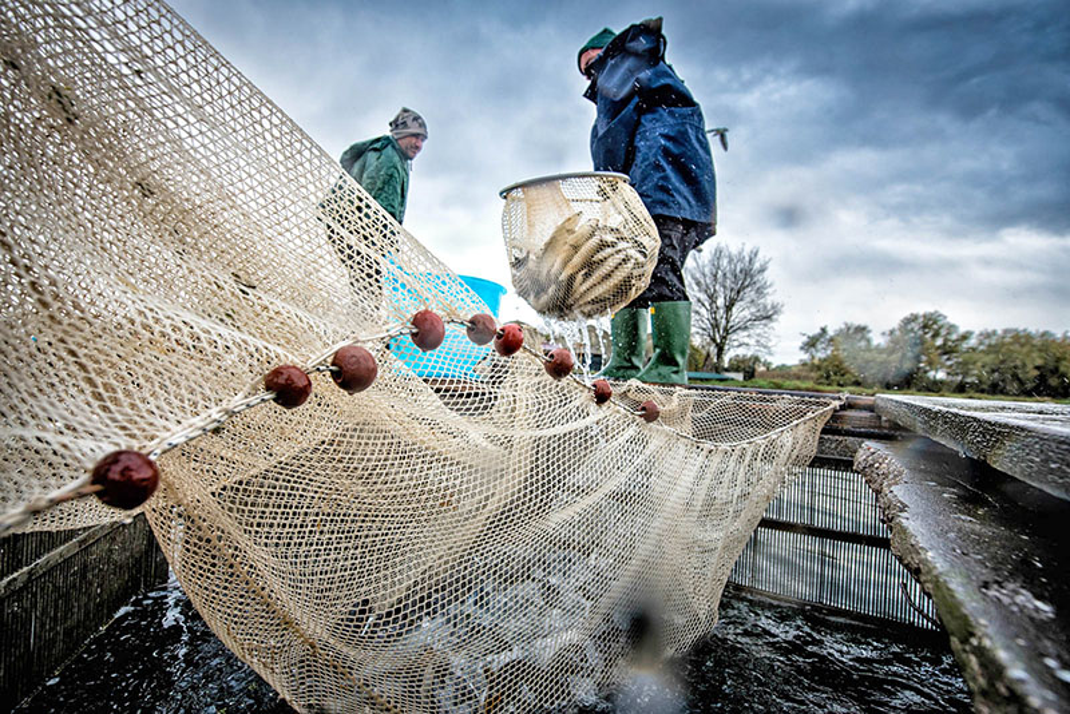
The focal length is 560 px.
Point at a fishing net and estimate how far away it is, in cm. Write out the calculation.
Location: (578, 244)
Endpoints: (502, 217), (653, 269)
Span in the image = sqrt((653 - 502)^2 + (269 - 217)^2) = 160 px
True span: about 58.7 cm
Distance = focal length * true span / span in the image = 560 * 58.7 / 160 = 205.4 cm
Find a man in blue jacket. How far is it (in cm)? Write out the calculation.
Location: (662, 183)
Endpoints: (638, 23), (670, 381)
Span in the image = sqrt((670 - 638)^2 + (381 - 23)^2) = 359 px
True span: about 165.8 cm
Distance = focal length * true span / span in the image = 560 * 165.8 / 359 = 258.6 cm
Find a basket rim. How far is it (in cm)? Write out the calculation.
Location: (561, 178)
Endpoints: (498, 191), (626, 174)
Span in the image = sqrt((626 - 498)^2 + (191 - 174)^2) = 129 px
True span: about 47.7 cm
Distance = focal length * true span / span in the image = 560 * 47.7 / 129 = 207.1 cm
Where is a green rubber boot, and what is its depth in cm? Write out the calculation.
Location: (669, 344)
Endpoints: (662, 383), (676, 302)
Span in the image = sqrt((676 - 662)^2 + (383 - 302)^2) = 82 px
True span: about 40.9 cm
Distance = focal length * true span / span in the image = 560 * 40.9 / 82 = 279.3 cm
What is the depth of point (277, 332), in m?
0.97
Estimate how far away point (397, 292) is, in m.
1.08
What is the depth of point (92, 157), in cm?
87.8
